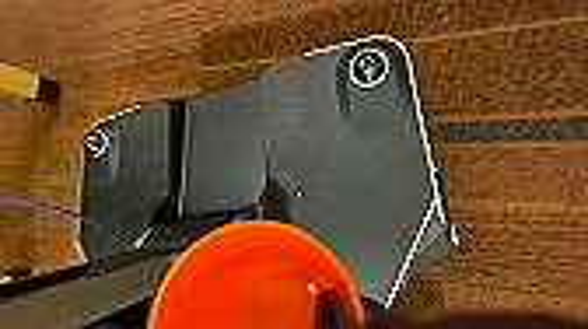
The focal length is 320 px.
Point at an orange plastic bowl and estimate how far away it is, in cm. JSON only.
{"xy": [246, 281], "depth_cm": 17.2}
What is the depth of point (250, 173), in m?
0.518
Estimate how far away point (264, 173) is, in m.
0.505
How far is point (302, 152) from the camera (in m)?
0.463
